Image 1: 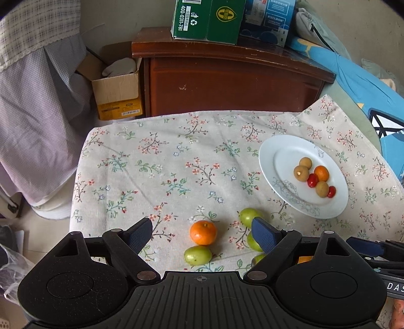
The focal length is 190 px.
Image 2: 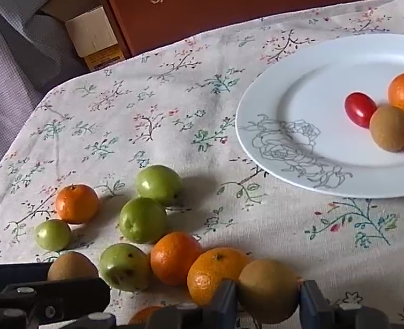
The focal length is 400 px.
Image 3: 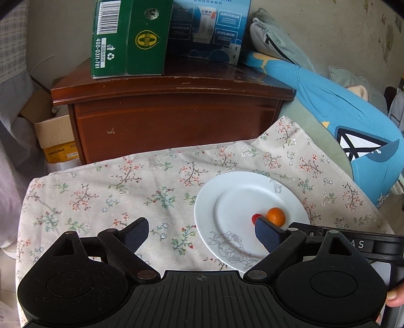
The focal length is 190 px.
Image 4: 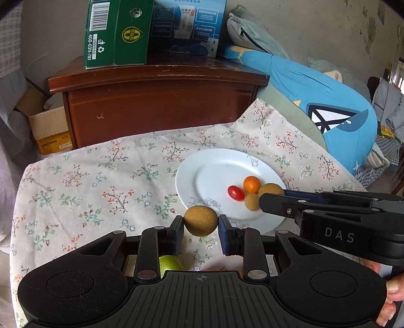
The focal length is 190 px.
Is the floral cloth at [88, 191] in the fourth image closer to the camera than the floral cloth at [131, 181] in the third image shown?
Yes
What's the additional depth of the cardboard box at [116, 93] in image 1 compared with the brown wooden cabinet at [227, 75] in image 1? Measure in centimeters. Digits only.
8
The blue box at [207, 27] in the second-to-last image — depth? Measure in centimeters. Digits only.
41
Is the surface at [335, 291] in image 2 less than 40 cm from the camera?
Yes
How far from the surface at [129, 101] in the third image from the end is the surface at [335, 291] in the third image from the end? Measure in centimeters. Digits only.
31
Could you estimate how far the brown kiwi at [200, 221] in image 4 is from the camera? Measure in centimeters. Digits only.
14
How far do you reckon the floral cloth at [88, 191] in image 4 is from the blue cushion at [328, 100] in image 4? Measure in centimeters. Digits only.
48
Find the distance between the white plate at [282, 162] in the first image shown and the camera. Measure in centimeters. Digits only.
34
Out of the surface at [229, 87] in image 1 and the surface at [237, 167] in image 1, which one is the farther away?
surface at [229, 87] in image 1
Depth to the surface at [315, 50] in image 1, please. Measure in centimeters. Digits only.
40
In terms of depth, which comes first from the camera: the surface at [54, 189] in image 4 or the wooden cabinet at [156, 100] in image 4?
surface at [54, 189] in image 4
